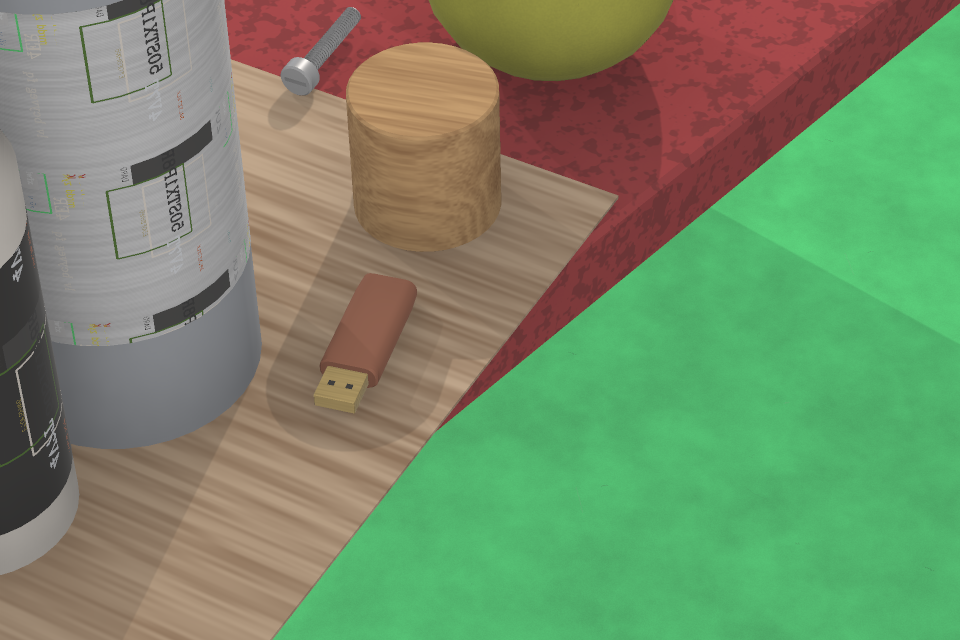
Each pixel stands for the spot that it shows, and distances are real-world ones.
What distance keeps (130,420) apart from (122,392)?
1.1 cm

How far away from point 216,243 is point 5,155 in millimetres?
83

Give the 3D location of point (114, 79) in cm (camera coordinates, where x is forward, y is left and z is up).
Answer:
(63.3, 8.8, 5.8)

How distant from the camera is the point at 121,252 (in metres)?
0.671

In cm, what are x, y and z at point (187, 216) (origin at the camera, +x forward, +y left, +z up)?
(67.5, 7.5, 2.7)

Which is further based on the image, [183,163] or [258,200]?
[258,200]

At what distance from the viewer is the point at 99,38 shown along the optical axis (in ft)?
2.046

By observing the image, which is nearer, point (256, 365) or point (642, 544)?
point (256, 365)

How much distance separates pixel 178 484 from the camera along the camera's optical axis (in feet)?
2.332

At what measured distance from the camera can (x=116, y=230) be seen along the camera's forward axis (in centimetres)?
66.5

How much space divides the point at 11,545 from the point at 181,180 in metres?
0.107

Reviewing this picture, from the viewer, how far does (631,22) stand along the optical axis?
797 mm

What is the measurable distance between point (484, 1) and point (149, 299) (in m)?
0.164

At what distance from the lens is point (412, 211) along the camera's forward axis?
76.4 centimetres

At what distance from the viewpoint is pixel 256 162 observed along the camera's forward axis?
2.645 ft

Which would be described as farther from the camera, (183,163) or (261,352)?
(261,352)

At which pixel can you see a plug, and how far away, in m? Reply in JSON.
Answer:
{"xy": [364, 341], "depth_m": 0.737}

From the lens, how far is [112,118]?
0.641m
